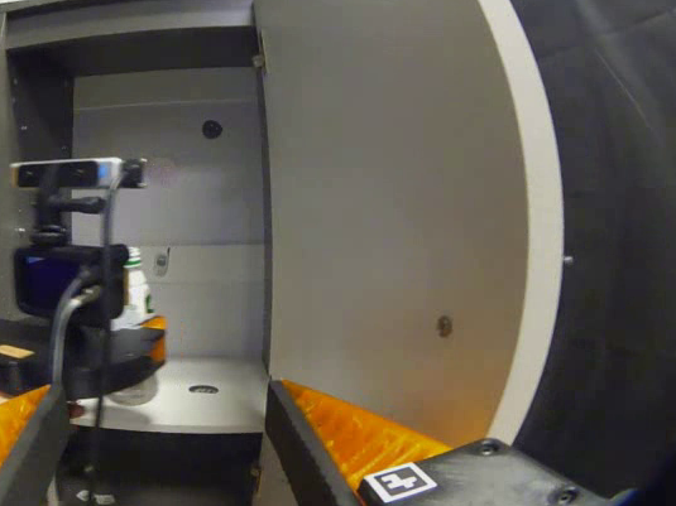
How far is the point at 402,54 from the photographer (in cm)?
13.5

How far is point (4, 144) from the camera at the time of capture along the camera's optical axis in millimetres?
341

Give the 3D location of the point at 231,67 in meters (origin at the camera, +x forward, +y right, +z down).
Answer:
(0.654, -0.171, -0.386)

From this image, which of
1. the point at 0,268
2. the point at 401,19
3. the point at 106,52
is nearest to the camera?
the point at 401,19

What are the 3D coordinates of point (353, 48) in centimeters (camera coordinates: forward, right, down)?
(17.6, 1.6, -10.9)

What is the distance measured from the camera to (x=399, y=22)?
12.8 cm

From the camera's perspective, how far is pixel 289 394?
0.146 meters

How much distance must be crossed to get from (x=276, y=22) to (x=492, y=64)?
1.009ft

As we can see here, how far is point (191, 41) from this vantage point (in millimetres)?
439

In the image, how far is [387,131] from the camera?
0.525ft

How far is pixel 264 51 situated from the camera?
1.253 feet

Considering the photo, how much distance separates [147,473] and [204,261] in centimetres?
43.7

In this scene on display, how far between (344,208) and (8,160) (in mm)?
427

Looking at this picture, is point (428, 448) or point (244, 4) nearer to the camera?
point (428, 448)

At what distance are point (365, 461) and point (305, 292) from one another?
211mm

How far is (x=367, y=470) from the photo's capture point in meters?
0.096

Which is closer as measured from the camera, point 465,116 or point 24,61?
point 465,116

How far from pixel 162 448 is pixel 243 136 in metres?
0.656

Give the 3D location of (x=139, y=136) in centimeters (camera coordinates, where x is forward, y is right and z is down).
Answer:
(62.6, -34.3, -23.7)

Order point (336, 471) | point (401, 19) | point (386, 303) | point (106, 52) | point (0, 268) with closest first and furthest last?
point (336, 471) → point (401, 19) → point (386, 303) → point (0, 268) → point (106, 52)

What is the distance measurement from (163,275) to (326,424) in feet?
2.035

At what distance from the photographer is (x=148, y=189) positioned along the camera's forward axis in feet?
2.112
